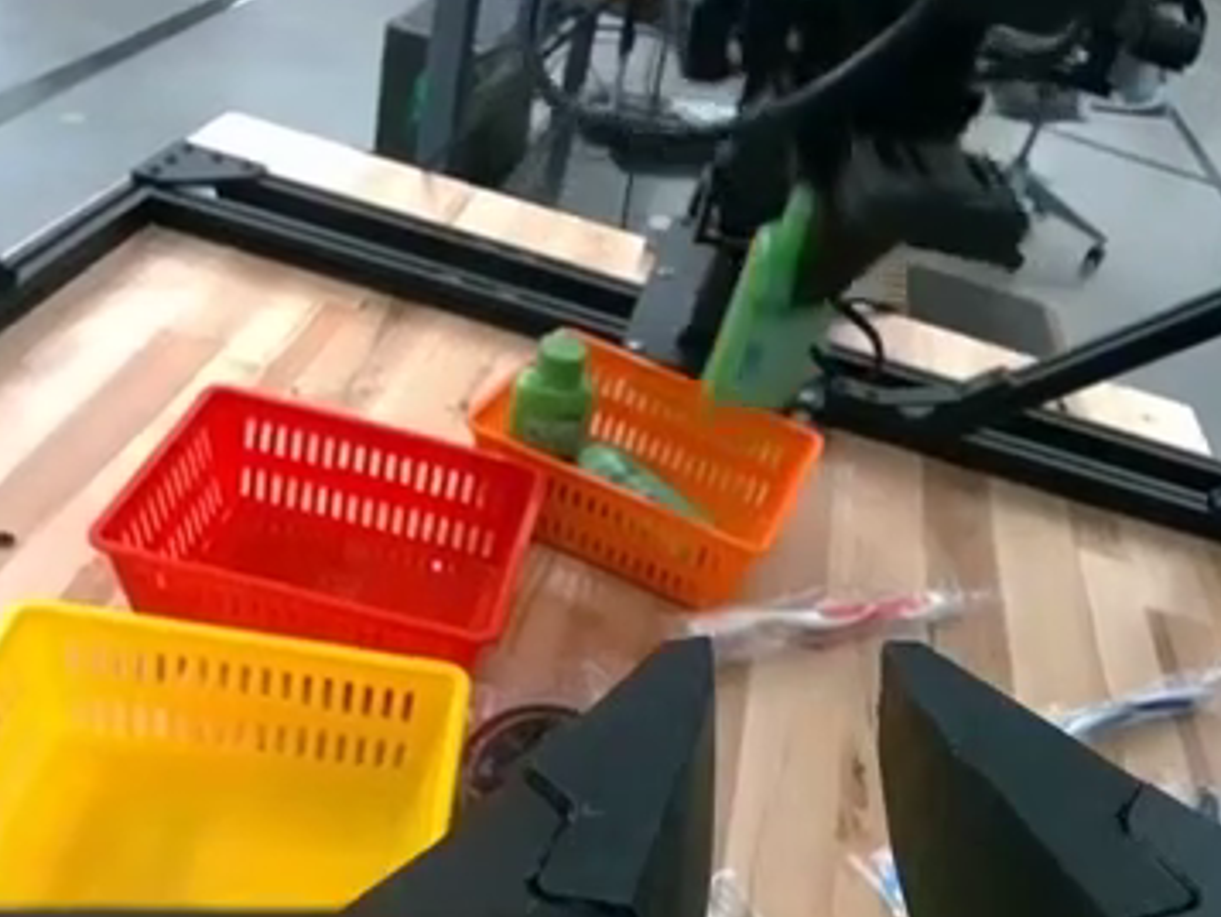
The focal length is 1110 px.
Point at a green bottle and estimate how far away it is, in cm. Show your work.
Pixel: (555, 395)
Opposite edges: (542, 450), (568, 333)
Apparent size = sqrt((568 - 542)^2 + (450 - 333)^2) = 120 px
Real size: about 5.5 cm
Distance = focal length * real size / apparent size = 1110 * 5.5 / 120 = 50.9 cm
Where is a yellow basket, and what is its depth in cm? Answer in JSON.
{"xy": [165, 764], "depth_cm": 39.2}
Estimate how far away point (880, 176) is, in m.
0.348
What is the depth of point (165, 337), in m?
0.590
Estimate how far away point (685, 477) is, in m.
0.599
